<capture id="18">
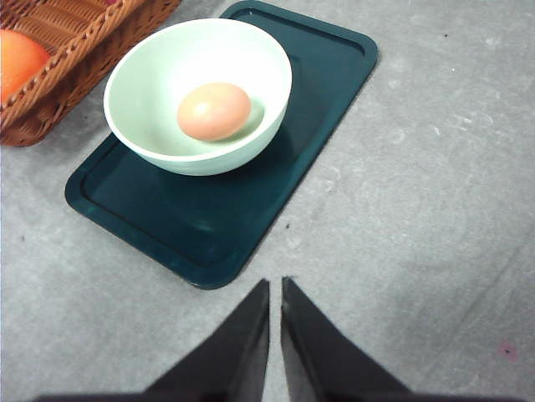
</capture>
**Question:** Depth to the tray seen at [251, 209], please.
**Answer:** 28.5 cm

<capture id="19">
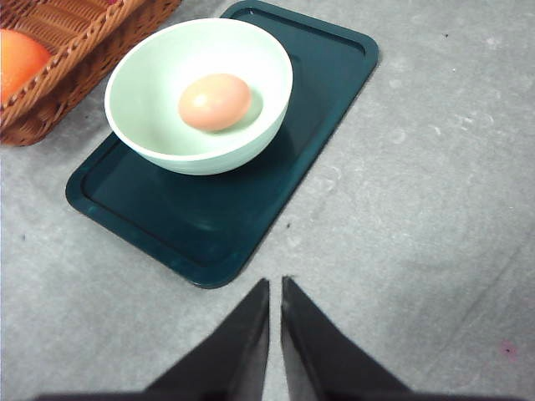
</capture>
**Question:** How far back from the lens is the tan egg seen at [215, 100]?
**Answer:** 28.7 cm

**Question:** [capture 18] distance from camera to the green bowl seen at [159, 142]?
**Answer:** 29.5 cm

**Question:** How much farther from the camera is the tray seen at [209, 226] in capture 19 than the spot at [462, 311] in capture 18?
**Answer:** 3.8 cm

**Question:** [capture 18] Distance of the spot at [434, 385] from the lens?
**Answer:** 22.6 cm

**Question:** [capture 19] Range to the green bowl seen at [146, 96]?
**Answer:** 29.9 cm

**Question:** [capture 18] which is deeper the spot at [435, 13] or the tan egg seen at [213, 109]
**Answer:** the spot at [435, 13]

